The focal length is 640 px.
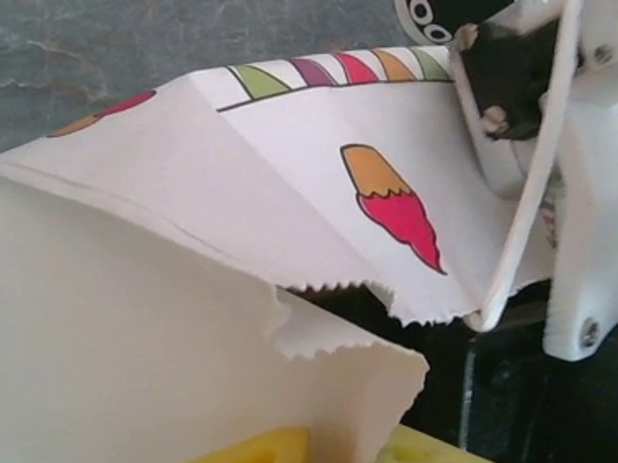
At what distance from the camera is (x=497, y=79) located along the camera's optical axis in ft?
0.44

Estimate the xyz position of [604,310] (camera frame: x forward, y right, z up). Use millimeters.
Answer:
(128, 59, -16)

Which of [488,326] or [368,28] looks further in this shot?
[368,28]

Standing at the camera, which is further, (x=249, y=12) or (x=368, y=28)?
(x=368, y=28)

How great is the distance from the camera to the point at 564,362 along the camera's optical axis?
0.414 feet

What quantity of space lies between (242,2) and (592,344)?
1.016 ft

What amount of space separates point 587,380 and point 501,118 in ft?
0.18

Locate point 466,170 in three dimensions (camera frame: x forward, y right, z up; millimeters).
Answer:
(141, 35, 13)

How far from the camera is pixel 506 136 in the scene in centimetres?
13.5

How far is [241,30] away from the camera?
14.66 inches

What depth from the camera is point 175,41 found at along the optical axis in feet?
1.14

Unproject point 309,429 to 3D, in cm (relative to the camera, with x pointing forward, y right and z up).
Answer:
(8.8, 0.0, -2.7)

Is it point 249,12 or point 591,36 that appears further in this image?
point 249,12

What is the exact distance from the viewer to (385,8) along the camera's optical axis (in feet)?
1.47

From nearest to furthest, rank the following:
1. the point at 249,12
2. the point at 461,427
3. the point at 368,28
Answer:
the point at 461,427 < the point at 249,12 < the point at 368,28

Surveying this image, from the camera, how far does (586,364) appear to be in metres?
0.12

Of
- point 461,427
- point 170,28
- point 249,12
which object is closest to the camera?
point 461,427

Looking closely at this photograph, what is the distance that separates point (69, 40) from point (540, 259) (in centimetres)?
26.3

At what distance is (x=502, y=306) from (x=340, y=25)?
0.34m

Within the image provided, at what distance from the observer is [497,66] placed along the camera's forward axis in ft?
0.44

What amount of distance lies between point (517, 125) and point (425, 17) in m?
0.33

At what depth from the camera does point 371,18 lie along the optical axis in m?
0.44
